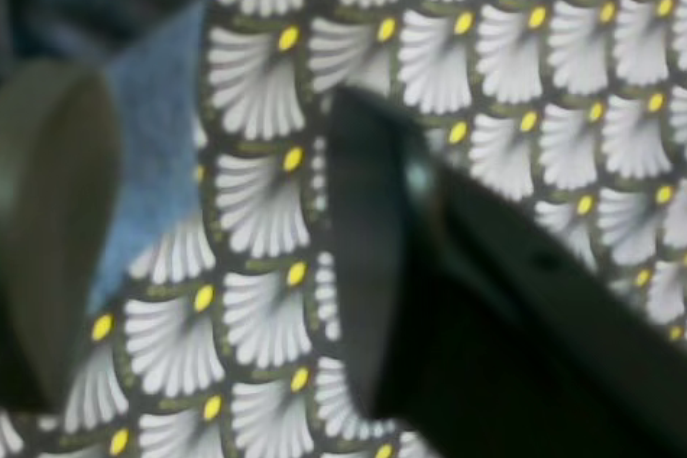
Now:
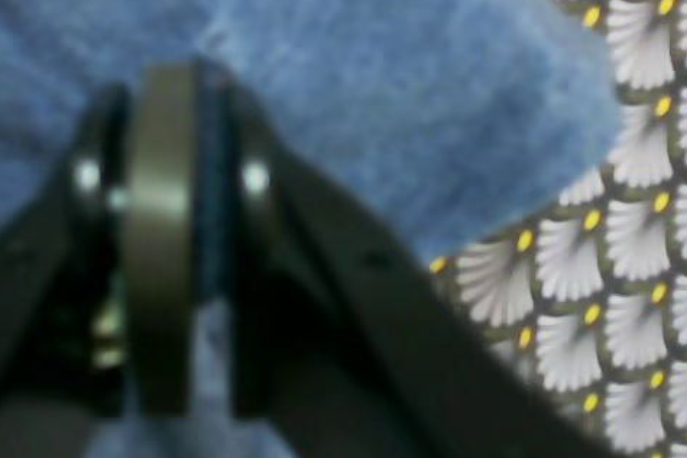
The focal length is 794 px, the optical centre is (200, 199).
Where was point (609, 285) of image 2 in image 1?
[474, 101]
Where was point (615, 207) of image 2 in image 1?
[486, 13]
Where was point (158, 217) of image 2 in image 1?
moved
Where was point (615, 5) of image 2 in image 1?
out of view
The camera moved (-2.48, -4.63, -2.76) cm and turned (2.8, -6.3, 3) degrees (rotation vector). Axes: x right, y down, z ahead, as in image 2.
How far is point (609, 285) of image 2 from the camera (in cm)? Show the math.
Same point in image 1: (474, 101)
Lens distortion: small
With the camera's turn undone = (474, 101) rotated by (-2.8, 6.3, -3) degrees = (569, 120)
Shift in y = 120 − 285 = -165 px
Pixels from centre = 120 − 199 = -79 px
Depth = (focal length × move down − pixels from centre × move ahead) / shift = (794 × (-4.63) − (-79) × (-2.76)) / (-165) = (-3676.22 − 218.04) / (-165) = -3894.26 / (-165) = 23.6 cm
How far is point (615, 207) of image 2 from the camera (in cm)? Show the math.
Same point in image 1: (486, 13)
Lens distortion: small
With the camera's turn undone = (486, 13) rotated by (-2.8, 6.3, -3) degrees = (576, 28)
Shift in y = 28 − 207 = -179 px
Pixels from centre = 28 − 199 = -171 px
Depth = (focal length × move down − pixels from centre × move ahead) / shift = (794 × (-4.63) − (-171) × (-2.76)) / (-179) = (-3676.22 − 471.96) / (-179) = -4148.18 / (-179) = 23.2 cm
